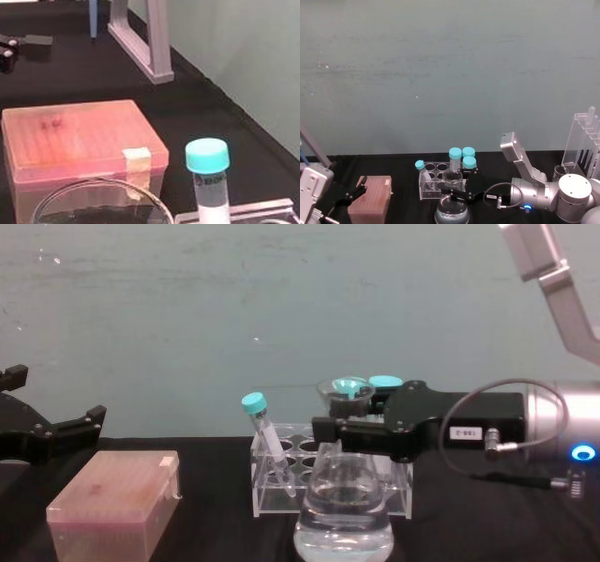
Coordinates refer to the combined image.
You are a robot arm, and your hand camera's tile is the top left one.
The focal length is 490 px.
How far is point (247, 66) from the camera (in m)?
0.952
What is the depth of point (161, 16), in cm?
55.9
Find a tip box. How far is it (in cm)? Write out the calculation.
Location: (79, 153)
Edge pixels: (7, 169), (161, 140)
Apparent size = √((161 - 7)² + (169 - 140)²) = 157 px
True size ≈ 12.1 cm
Distance = focal length × true size / apparent size = 490 × 12.1 / 157 = 37.8 cm
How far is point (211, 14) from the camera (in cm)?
105.2
